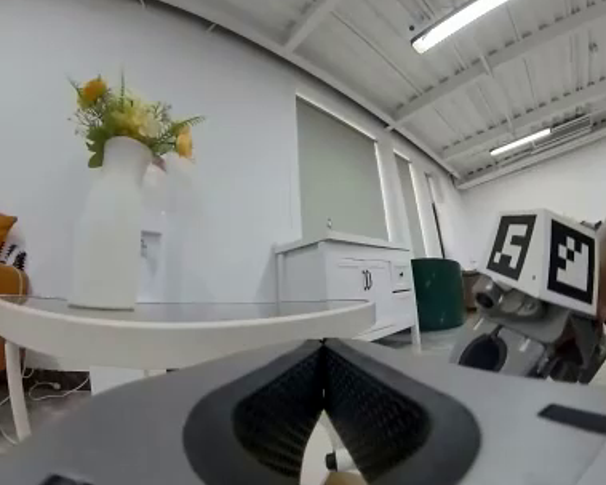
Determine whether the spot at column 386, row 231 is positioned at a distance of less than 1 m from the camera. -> No
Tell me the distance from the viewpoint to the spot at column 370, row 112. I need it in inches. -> 121.5 in
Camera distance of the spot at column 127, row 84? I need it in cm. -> 120.5 cm
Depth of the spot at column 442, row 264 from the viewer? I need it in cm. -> 200.4 cm
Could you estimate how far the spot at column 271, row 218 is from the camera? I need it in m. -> 1.737 m
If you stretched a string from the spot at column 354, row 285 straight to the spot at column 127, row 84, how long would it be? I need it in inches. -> 77.3 in
